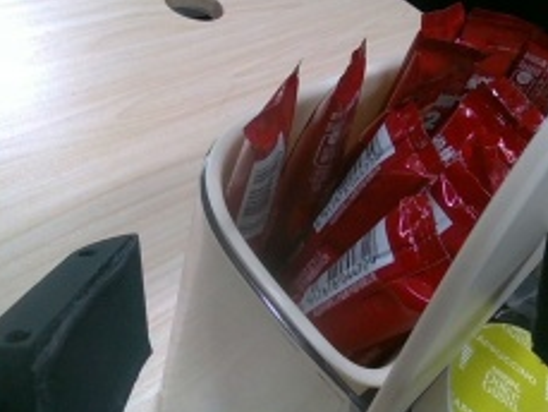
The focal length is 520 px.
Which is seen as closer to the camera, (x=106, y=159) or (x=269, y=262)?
(x=269, y=262)

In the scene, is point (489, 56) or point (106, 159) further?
point (106, 159)

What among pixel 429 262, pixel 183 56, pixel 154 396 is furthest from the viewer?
pixel 183 56

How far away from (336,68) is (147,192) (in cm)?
22.1

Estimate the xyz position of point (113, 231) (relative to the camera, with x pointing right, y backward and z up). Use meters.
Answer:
(-0.083, -0.271, -0.013)

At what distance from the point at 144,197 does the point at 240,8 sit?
9.54 inches

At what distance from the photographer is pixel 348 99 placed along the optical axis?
130mm

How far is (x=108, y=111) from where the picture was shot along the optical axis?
32.9 centimetres

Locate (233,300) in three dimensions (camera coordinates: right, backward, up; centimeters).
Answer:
(-0.9, -12.2, -2.2)

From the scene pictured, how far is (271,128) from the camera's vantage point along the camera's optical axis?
11.1 cm

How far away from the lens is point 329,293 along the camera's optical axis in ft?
0.407

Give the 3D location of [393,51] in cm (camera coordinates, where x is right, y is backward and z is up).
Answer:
(11.3, -49.2, 14.5)

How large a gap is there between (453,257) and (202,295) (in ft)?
0.212

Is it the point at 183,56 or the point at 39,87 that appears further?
the point at 183,56

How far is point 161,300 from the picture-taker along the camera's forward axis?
0.251 metres

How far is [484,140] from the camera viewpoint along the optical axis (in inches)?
6.07

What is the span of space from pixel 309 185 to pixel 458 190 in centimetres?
4.0

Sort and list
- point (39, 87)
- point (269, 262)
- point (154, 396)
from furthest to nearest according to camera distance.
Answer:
point (39, 87) → point (154, 396) → point (269, 262)

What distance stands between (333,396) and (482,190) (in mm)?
60

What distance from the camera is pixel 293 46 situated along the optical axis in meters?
0.443

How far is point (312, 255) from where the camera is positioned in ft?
0.494

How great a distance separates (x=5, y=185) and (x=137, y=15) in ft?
0.644

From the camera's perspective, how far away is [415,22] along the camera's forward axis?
54.7 cm
